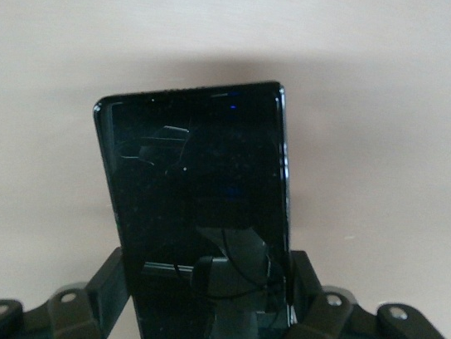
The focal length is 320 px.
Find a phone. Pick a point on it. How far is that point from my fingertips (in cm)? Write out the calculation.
Where the fingertips would meet: at (213, 261), depth ≈ 16.4 cm
Phone: at (195, 157), depth ≈ 12.4 cm
Ahead = object depth - fingertip depth = 12.4 - 16.4 = -4.0 cm
Right of the fingertips ≈ -0.5 cm
Down from the fingertips ≈ -5.5 cm
Straight-line distance = √(ahead² + right² + down²) = √((-4.0)² + (-0.5)² + (-5.5)²) = 6.8 cm
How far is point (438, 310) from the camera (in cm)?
24.4
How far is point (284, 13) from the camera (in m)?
0.18
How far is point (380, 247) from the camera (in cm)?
22.8
